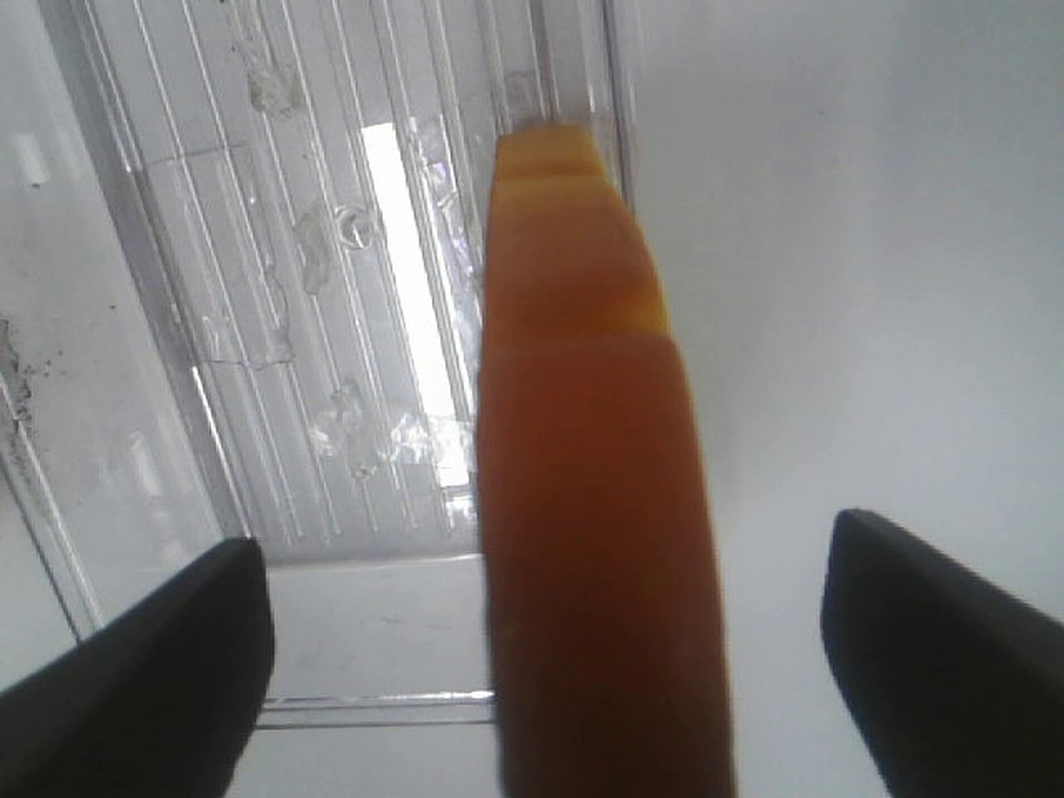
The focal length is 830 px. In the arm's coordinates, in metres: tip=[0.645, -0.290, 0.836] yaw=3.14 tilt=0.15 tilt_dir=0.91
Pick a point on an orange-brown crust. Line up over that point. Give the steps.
Orange-brown crust: pixel (581, 499)
Going straight down, the gripper lands at: (560, 327)
Gap right in the picture ≈ 0.006 m
Gap up in the picture ≈ 0.040 m (measured parallel to the ground, though from here the point appears below the landing spot)
Picture right, in the arm's axes = (cos(yaw), sin(yaw)) = (cos(3.14), sin(3.14)) = (-1.000, 0.002)
Picture up, in the arm's axes = (-sin(yaw), cos(yaw)) = (-0.002, -1.000)
Move = gap right × picture right + gap up × picture up = 0.006 × (-1.000, 0.002) + 0.040 × (-0.002, -1.000) = (-0.006, -0.040) m
New position = tip + move = (0.645, -0.290) + (-0.006, -0.040) = (0.639, -0.330) m
Length of the move = √((-0.006)² + (-0.040)²) = 0.040 m
Already lined up (within 0.02 m)? 0.040 ≥ 0.02, so no
